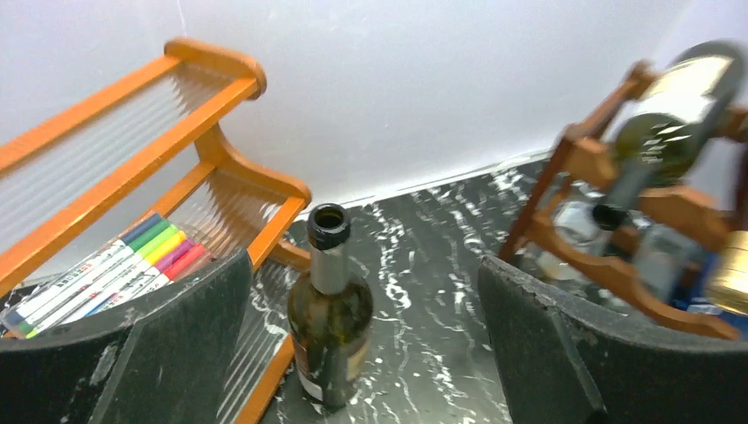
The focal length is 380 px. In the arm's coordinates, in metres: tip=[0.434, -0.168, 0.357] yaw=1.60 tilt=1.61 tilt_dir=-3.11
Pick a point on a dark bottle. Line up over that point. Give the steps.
Dark bottle: at (669, 128)
Where the gripper would land: (352, 340)
Gap right in the picture ≈ 0.277 m
Gap up in the picture ≈ 0.196 m
Picture right, in the arm's axes = (cos(yaw), sin(yaw)) = (cos(1.60), sin(1.60)) = (-0.029, 1.000)
Picture up, in the arm's axes = (-sin(yaw), cos(yaw)) = (-1.000, -0.029)
Move = gap right * picture right + gap up * picture up = 0.277 * (-0.029, 1.000) + 0.196 * (-1.000, -0.029) = (-0.204, 0.271) m
New position = tip + move = (0.434, -0.168) + (-0.204, 0.271) = (0.230, 0.103) m
Distance to move = sqrt((-0.204)^2 + 0.271^2) = 0.339 m
Lined up already (within 0.02 m)? 0.339 >= 0.02, so no
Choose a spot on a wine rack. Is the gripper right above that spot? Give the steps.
Wine rack: at (676, 207)
Where the gripper would land: (352, 340)
Gap right in the picture ≈ 0.279 m
Gap up in the picture ≈ 0.137 m
Picture right, in the arm's axes = (cos(yaw), sin(yaw)) = (cos(1.60), sin(1.60)) = (-0.029, 1.000)
Picture up, in the arm's axes = (-sin(yaw), cos(yaw)) = (-1.000, -0.029)
Move = gap right * picture right + gap up * picture up = 0.279 * (-0.029, 1.000) + 0.137 * (-1.000, -0.029) = (-0.145, 0.275) m
New position = tip + move = (0.434, -0.168) + (-0.145, 0.275) = (0.289, 0.107) m
Distance to move = sqrt((-0.145)^2 + 0.275^2) = 0.311 m
Lined up (within 0.02 m)? 0.311 >= 0.02, so no
